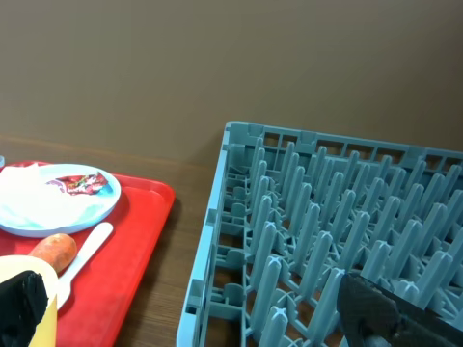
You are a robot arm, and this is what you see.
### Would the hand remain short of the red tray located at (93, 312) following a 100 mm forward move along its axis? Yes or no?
yes

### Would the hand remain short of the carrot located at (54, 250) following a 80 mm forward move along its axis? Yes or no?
yes

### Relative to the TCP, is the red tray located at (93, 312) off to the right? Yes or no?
no

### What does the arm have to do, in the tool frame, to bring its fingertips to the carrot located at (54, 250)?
Shift 14.0 cm to the left, 13.4 cm down and 18.5 cm forward.

